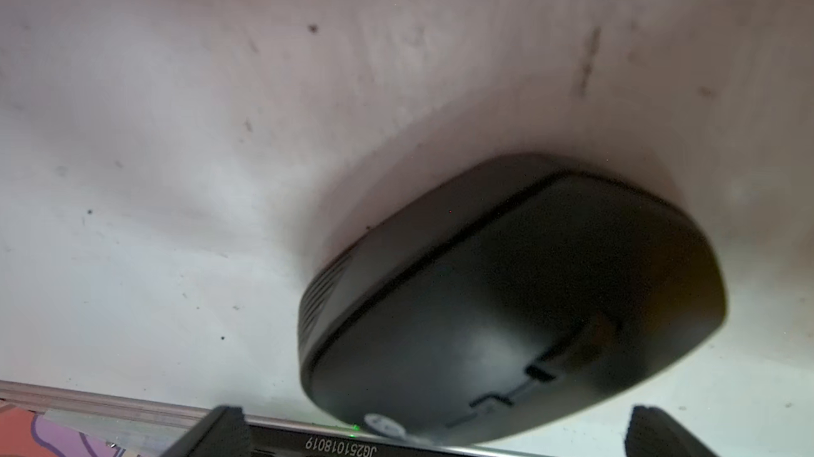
> Which way, up or down in its own camera frame, should the end effector shift to point directly at the black mouse at x=533, y=288?
up
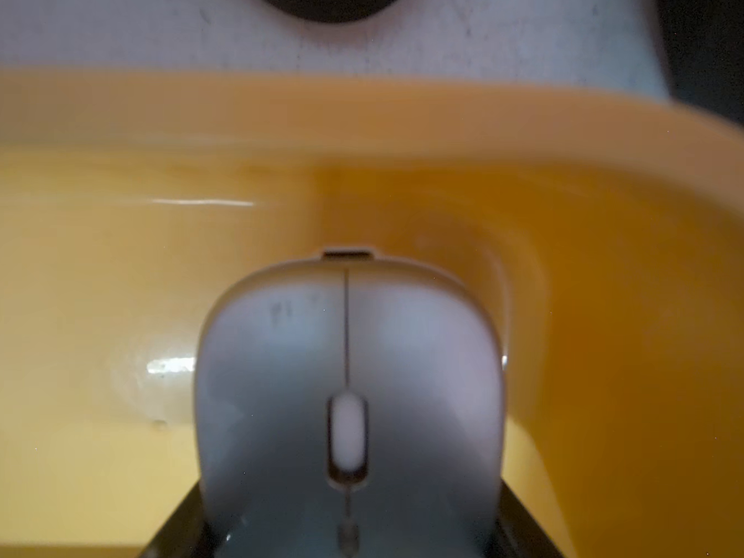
> Which way, up or down in its own camera frame, should the end effector shift to point directly at the silver mouse at x=333, y=399?
up
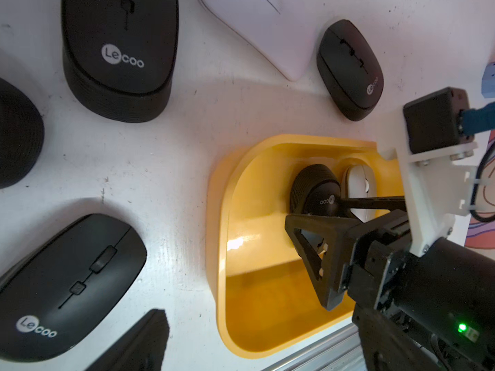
> Which way, up or down in its own camera frame, should the end effector shift to point directly at the ribbed black mouse at x=120, y=27?
up
